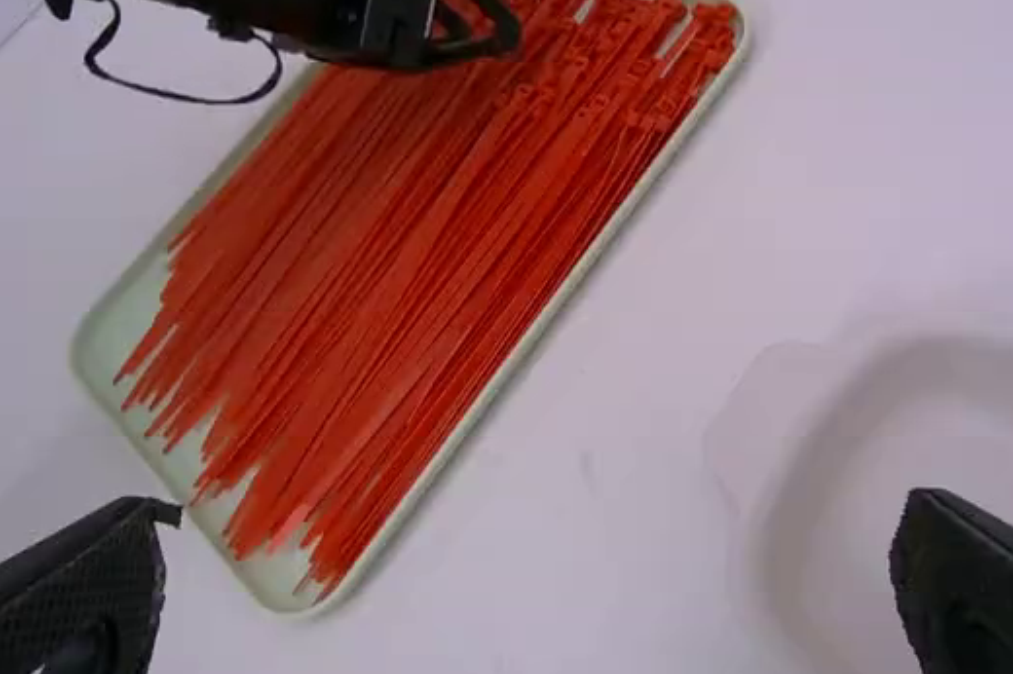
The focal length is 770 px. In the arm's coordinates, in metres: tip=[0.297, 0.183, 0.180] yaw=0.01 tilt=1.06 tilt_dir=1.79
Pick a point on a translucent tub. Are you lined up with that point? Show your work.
Translucent tub: pixel (955, 443)
Where the gripper would land if it went straight down: (749, 668)
Error right in the picture ≈ 0.084 m
Error up in the picture ≈ 0.070 m
Picture right, in the arm's axes = (cos(yaw), sin(yaw)) = (cos(0.01), sin(0.01)) = (1.000, 0.010)
Picture up, in the arm's axes = (-sin(yaw), cos(yaw)) = (-0.010, 1.000)
Move = error right × picture right + error up × picture up = 0.084 × (1.000, 0.010) + 0.070 × (-0.010, 1.000) = (0.083, 0.071) m
Goal = tip + move = (0.297, 0.183) + (0.083, 0.071) = (0.380, 0.254) m
Length of the move = √(0.083² + 0.071²) = 0.109 m
Lined up (within 0.02 m)? 0.109 ≥ 0.02, so no
